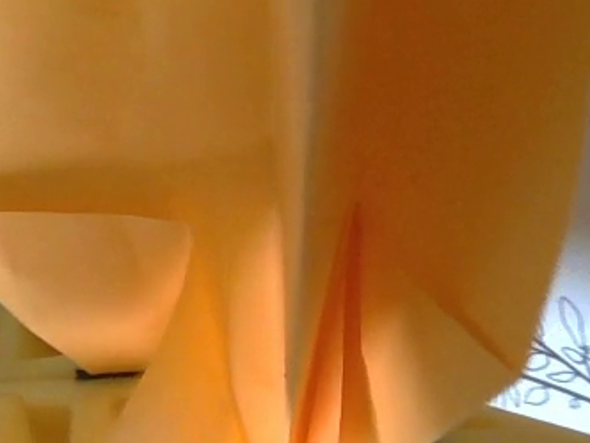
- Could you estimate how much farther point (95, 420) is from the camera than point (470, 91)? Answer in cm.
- 3 cm
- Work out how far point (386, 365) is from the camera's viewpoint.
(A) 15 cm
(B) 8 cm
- (B)
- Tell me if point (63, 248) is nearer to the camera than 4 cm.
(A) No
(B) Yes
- (A)
